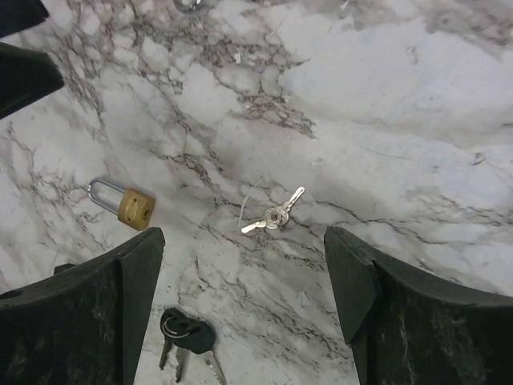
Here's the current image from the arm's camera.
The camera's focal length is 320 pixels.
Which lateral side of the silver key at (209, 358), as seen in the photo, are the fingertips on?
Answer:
Right
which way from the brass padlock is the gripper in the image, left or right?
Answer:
Right
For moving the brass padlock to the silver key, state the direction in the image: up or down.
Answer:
Down
